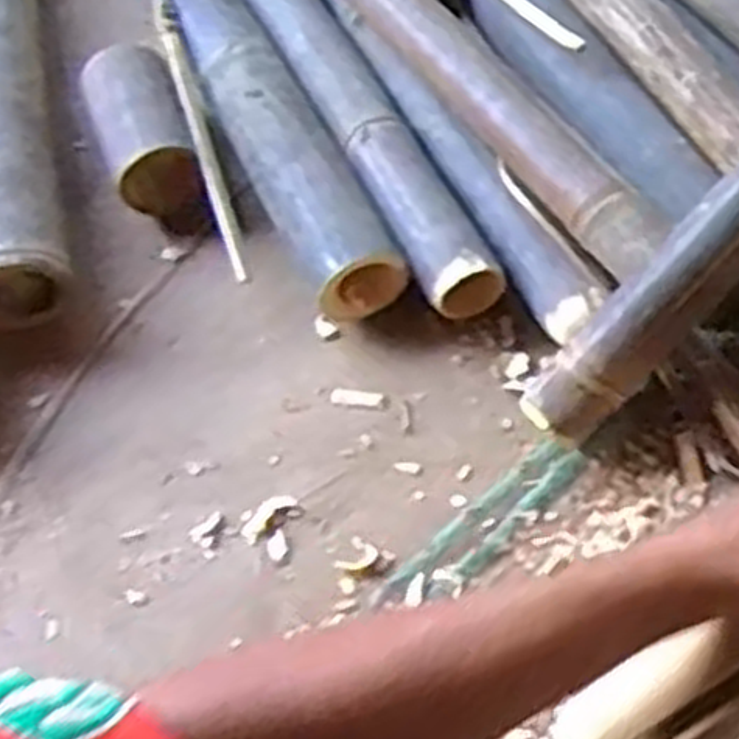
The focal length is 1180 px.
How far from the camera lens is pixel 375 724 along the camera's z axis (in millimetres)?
434

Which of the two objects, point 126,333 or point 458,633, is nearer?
point 458,633

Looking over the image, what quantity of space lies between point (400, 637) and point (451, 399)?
43.2 centimetres

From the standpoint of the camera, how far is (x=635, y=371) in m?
0.78

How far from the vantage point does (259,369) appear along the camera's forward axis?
35.48 inches

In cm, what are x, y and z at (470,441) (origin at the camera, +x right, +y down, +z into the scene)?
(7.3, 5.1, 84.2)

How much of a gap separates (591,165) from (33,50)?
1.628 feet

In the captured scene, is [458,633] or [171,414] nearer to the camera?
[458,633]

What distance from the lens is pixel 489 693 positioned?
44.6 cm

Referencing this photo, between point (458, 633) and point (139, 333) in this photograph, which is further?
point (139, 333)

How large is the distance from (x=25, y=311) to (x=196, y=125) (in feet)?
0.66

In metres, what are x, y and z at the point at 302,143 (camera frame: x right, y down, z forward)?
(-0.048, -0.170, 0.904)

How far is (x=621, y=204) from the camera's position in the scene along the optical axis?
803 mm

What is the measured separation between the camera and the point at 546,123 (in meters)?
0.83

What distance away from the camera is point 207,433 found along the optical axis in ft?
2.87

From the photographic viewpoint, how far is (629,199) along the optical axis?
808mm

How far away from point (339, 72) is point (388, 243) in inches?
6.99

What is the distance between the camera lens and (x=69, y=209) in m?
0.96

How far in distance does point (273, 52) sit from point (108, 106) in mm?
138

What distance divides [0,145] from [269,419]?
1.009 feet

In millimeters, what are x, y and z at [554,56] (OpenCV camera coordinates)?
(149, -251, 935)
